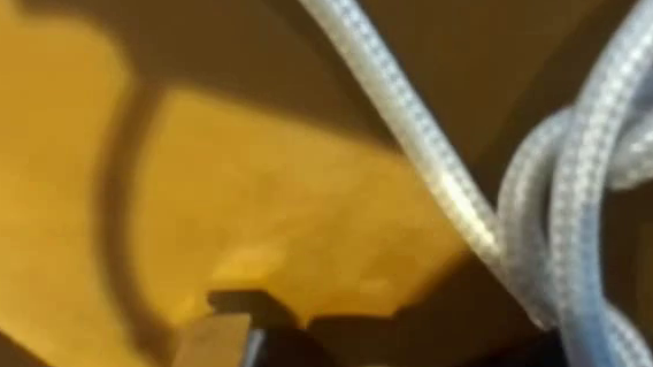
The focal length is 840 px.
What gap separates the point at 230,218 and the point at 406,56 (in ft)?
0.121

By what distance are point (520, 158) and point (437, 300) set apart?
1.14 inches

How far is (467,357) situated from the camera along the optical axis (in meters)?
0.133

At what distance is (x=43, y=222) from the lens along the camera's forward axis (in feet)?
0.453

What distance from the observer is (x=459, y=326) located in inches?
5.21

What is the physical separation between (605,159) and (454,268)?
3.4 centimetres

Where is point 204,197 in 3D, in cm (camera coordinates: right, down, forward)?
(-1.8, 0.2, 13.4)

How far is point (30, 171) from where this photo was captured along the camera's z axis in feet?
0.450

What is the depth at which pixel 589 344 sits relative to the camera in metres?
0.112

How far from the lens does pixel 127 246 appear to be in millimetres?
137

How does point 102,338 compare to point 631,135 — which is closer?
point 631,135

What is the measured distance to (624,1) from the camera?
118 mm

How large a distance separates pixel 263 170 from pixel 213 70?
0.053ft

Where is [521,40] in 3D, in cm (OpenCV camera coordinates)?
(2.8, -2.1, 12.2)

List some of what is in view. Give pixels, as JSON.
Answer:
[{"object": "rope", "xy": [578, 204]}]

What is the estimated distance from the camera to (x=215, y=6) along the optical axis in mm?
128
